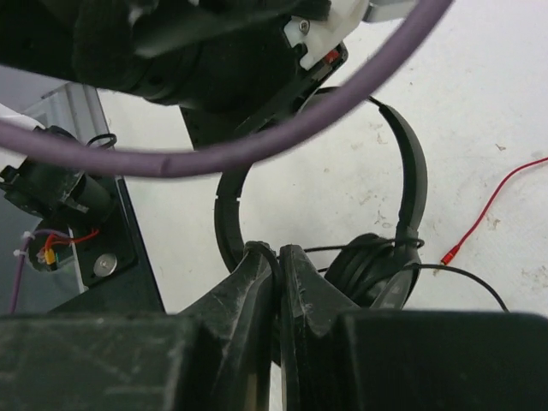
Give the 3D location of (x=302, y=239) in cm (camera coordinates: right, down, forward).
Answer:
(3.2, 3.8, 41.8)

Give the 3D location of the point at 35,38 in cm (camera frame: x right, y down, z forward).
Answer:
(-7.4, -5.2, 11.6)

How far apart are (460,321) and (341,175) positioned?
16.48 inches

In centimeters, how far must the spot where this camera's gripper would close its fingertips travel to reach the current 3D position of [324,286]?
5.4

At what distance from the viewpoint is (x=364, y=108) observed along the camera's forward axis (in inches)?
18.97

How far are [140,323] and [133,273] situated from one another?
1.467ft

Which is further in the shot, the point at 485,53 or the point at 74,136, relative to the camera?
the point at 74,136

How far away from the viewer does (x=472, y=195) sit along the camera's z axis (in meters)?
0.393

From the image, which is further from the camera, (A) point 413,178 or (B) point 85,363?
(A) point 413,178

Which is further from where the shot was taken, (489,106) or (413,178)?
(489,106)

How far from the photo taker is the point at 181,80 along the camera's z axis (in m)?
0.158

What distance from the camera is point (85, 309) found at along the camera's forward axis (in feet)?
1.437

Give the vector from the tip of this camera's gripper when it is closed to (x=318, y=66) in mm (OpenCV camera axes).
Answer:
(20, -83, 22)

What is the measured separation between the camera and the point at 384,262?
214mm

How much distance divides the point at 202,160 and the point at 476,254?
356 mm

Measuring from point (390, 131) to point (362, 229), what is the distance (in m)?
0.136

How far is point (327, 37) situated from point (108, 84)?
0.307ft

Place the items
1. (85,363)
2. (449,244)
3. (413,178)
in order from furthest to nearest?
(449,244) → (413,178) → (85,363)

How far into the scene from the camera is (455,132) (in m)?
0.435

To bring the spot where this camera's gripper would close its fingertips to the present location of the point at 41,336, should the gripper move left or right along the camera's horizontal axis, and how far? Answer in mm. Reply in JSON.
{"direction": "left", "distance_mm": 21}

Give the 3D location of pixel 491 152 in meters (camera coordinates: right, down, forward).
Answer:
(0.247, -0.060, 0.411)

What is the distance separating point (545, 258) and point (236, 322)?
15.22 inches

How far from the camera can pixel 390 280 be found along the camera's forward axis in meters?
0.214

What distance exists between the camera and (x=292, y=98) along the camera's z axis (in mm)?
181

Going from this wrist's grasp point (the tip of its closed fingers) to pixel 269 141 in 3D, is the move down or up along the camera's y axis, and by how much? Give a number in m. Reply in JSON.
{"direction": "up", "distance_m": 0.034}

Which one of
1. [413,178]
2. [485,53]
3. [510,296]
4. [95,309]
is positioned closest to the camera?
[413,178]

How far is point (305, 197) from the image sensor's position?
0.441 metres
